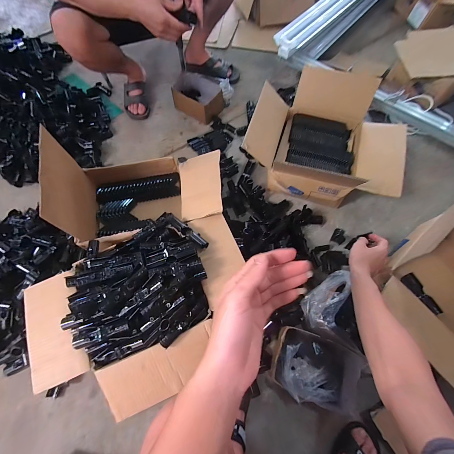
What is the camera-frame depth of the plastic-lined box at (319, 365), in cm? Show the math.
Edge pixels: (275, 347), (366, 371)
Actual size parallel to the image plane ≈ 25.5 cm
Size in pixels = sqrt((366 - 275)^2 + (371 - 347)^2) = 94 px
Focal length ≈ 240 px
Depth = focal length * actual size / size in pixels = 240 * 25.5 / 94 = 65.1 cm
